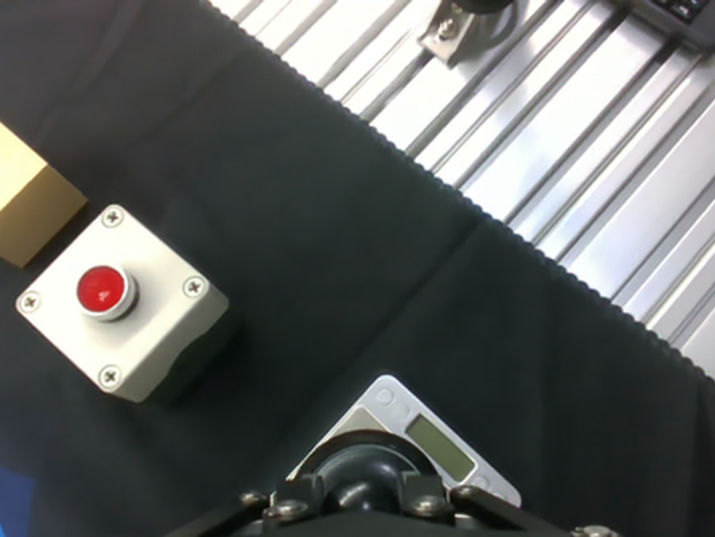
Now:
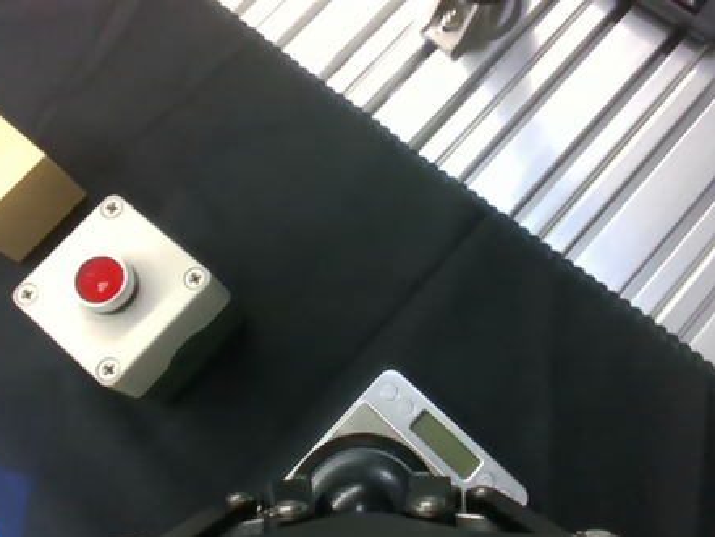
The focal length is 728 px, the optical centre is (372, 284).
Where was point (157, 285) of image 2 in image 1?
[157, 294]
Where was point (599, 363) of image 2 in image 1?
[591, 368]
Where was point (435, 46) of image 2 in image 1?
[432, 54]
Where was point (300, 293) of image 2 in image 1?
[297, 298]
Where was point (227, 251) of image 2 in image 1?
[225, 257]
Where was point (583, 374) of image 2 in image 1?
[575, 379]
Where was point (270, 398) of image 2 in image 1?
[269, 402]
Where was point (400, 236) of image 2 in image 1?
[396, 243]
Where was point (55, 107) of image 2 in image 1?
[58, 115]
